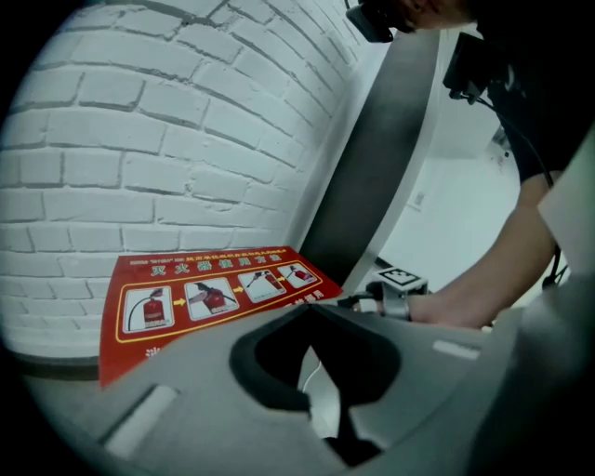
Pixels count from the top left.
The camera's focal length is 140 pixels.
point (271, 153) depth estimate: 29.0 centimetres.
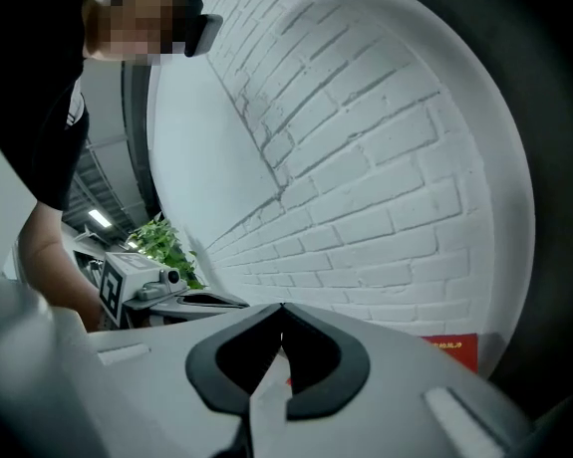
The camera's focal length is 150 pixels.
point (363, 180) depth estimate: 25.3 centimetres.
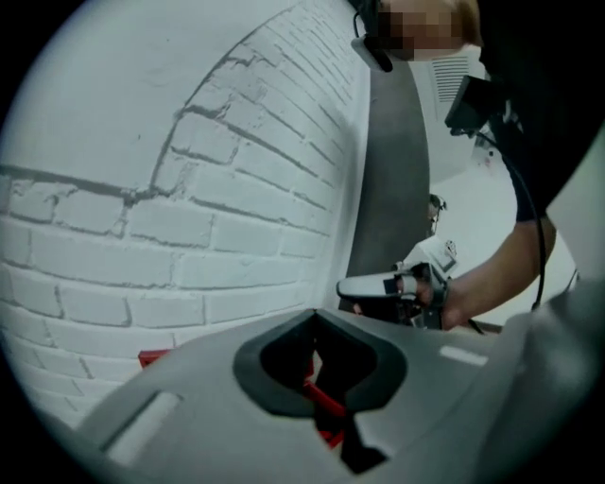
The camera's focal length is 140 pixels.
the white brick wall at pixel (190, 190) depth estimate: 15.4 centimetres.
